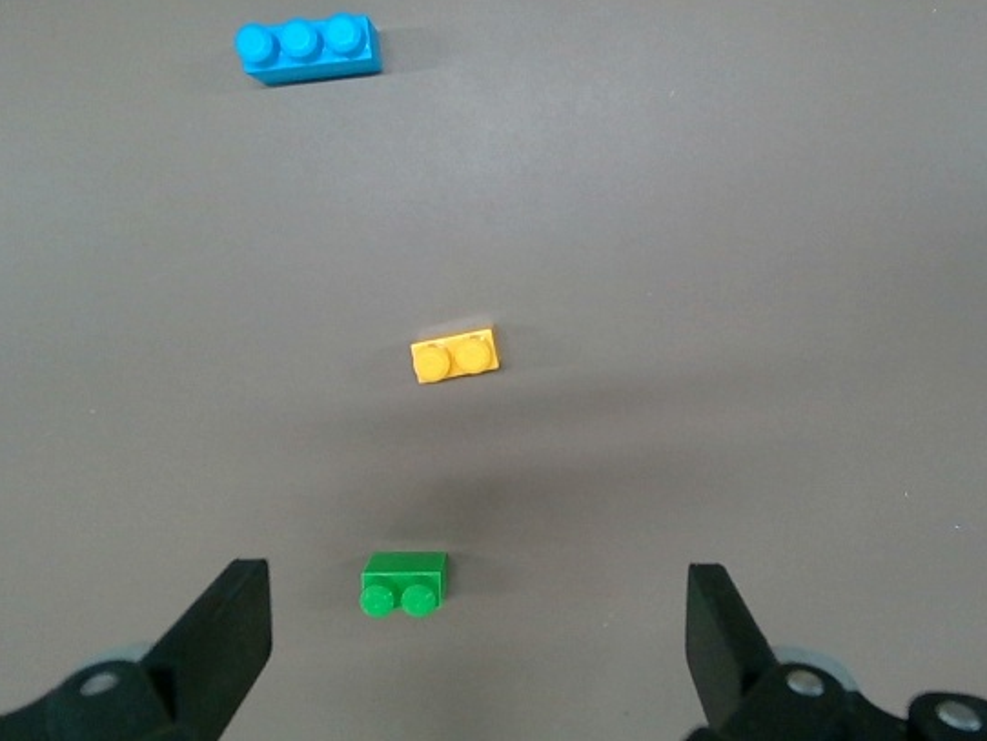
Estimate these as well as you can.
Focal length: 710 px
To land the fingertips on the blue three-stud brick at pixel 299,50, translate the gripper 15.2 cm left, 21.8 cm up and 35.6 cm forward.
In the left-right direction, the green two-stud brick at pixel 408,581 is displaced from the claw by 8.4 cm left.
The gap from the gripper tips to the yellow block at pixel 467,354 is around 37.2 cm.
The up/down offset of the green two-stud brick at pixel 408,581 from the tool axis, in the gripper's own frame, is 18.6 cm down.
